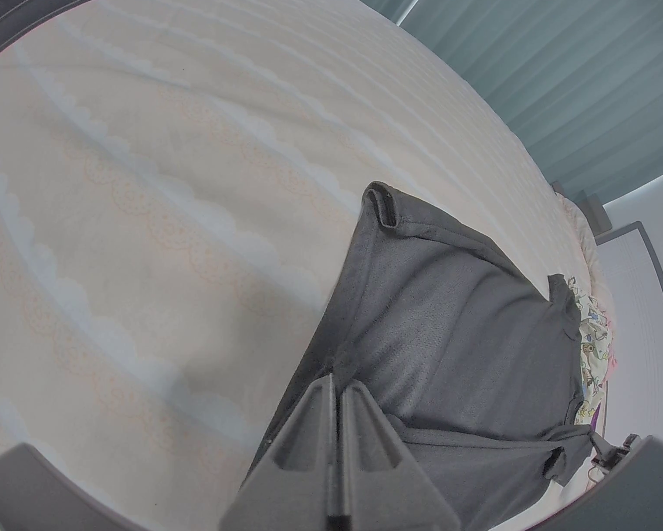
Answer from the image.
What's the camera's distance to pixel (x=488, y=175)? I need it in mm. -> 341
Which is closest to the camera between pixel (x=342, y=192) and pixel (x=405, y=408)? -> pixel (x=405, y=408)
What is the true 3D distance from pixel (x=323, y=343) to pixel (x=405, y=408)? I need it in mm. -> 64
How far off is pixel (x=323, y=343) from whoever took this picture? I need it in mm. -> 114
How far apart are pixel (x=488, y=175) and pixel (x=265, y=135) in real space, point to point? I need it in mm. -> 391
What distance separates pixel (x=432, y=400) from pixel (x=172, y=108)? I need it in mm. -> 272
